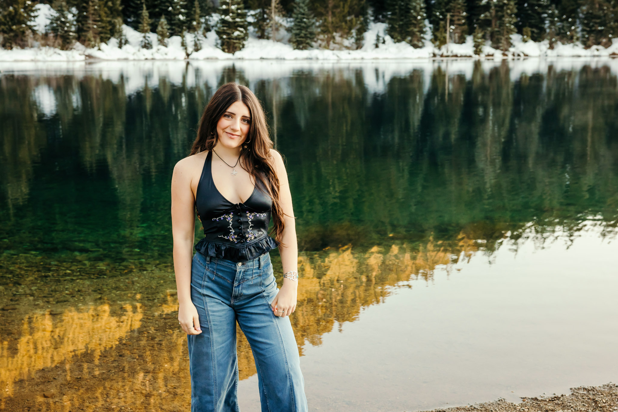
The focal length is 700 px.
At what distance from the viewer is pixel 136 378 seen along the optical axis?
4899 mm

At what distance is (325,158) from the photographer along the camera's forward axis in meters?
14.5

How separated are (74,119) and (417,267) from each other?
15.6 m

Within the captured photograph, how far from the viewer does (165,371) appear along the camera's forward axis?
4.99 meters

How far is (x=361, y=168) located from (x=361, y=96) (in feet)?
46.9

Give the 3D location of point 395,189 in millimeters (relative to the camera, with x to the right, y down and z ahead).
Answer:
(1435, -276, 11640)

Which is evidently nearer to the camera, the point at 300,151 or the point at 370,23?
the point at 300,151

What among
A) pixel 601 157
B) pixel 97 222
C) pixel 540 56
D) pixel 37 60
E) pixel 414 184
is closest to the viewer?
pixel 97 222

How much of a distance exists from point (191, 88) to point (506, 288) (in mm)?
24528

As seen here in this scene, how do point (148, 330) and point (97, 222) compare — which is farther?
point (97, 222)

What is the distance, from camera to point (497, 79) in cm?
3726

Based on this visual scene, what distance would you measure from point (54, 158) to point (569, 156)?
1079cm

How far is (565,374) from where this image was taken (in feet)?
15.9

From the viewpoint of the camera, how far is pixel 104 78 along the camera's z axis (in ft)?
119

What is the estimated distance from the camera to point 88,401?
4545 millimetres

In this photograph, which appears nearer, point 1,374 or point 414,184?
point 1,374

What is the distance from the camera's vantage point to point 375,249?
27.0ft

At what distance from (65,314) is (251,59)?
197 ft

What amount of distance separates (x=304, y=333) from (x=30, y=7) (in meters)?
57.9

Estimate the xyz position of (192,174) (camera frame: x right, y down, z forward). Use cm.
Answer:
(-50, -13, 298)

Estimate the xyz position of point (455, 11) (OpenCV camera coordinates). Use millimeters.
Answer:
(15197, -20186, 72394)

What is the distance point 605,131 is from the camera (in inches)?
707

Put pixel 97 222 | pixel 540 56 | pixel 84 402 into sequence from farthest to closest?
1. pixel 540 56
2. pixel 97 222
3. pixel 84 402
